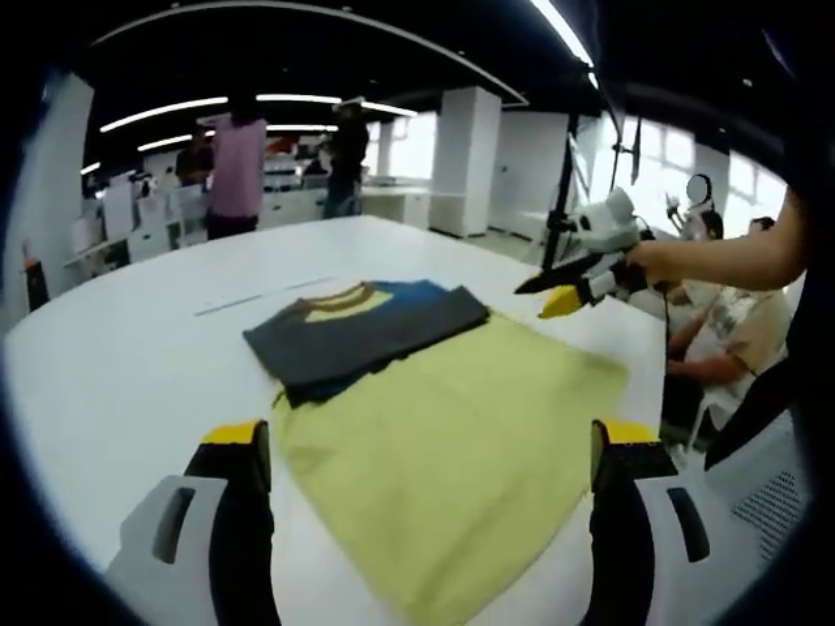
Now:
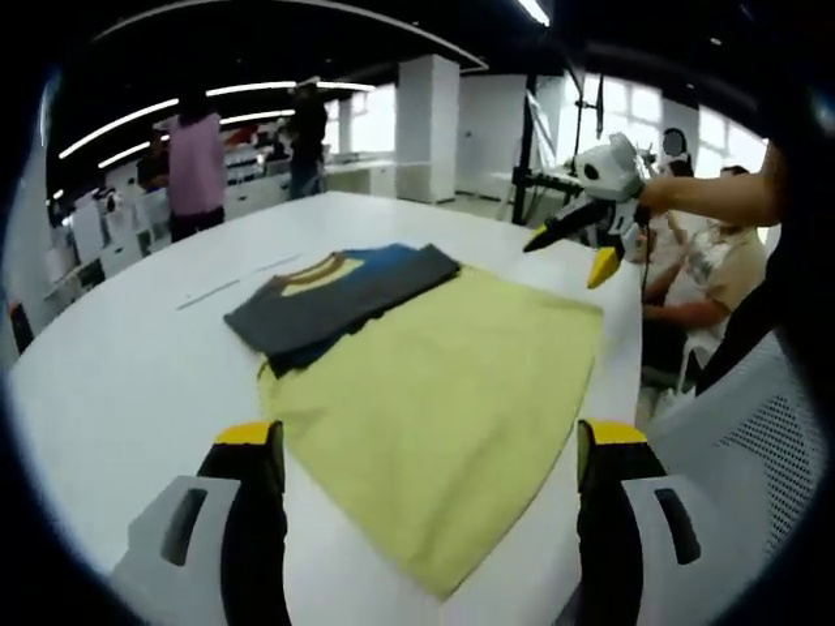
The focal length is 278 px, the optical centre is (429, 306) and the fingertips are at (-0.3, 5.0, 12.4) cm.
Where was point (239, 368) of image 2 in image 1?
[254, 392]
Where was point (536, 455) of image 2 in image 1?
[545, 516]
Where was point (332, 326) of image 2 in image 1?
[354, 362]
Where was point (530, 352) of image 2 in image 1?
[552, 411]
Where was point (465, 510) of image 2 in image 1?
[469, 562]
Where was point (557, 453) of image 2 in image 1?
[567, 514]
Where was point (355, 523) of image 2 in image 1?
[354, 563]
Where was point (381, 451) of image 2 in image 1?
[389, 497]
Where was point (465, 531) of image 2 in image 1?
[467, 580]
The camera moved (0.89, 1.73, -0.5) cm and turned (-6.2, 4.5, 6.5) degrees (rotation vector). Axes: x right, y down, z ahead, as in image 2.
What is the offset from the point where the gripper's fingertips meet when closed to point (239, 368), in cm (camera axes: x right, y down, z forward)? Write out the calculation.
In image 1: (254, 392)
Lens distortion: too large to triangulate
Depth ≈ 23.7 cm
Right of the camera ≈ -19.9 cm
Down from the camera ≈ 6.5 cm
Offset = (right, down, depth) - fingertips = (-19.9, 6.5, 23.7) - (-0.3, 5.0, 12.4) = (-19.6, 1.5, 11.3) cm
Between the fingers? no
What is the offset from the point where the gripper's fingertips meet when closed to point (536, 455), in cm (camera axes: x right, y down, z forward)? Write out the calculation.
In image 1: (545, 516)
Lens distortion: too large to triangulate
Depth ≈ 17.7 cm
Right of the camera ≈ 8.2 cm
Down from the camera ≈ 11.3 cm
Offset = (right, down, depth) - fingertips = (8.2, 11.3, 17.7) - (-0.3, 5.0, 12.4) = (8.5, 6.3, 5.3) cm
Between the fingers? no
